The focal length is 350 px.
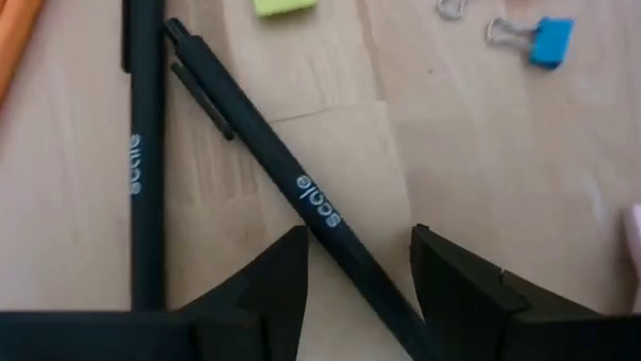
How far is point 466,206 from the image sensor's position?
0.116 meters

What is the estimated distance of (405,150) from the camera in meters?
0.116

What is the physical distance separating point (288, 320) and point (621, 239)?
4.60 inches

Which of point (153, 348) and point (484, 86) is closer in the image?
point (153, 348)

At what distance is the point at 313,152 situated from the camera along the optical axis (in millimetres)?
115

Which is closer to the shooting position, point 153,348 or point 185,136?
point 153,348

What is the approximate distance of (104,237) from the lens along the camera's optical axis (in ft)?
0.363

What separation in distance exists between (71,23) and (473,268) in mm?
141

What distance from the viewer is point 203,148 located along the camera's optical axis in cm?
11.3

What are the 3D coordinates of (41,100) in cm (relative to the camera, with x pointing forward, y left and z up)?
(11.2, 9.1, 2.6)

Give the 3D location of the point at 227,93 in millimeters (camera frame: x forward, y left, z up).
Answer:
(107, 29, 27)

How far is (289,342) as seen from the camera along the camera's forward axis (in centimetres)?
7.8

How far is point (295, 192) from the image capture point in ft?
0.343

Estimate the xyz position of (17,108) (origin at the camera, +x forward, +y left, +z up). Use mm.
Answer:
(112, 98, 23)

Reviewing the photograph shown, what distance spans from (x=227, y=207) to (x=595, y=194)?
0.125 metres

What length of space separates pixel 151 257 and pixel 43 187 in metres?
0.044

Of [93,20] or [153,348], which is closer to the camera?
[153,348]

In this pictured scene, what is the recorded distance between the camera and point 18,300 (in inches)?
4.27

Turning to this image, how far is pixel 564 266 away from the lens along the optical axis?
114mm

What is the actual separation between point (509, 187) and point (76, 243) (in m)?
0.144

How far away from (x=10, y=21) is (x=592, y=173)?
20.0 cm
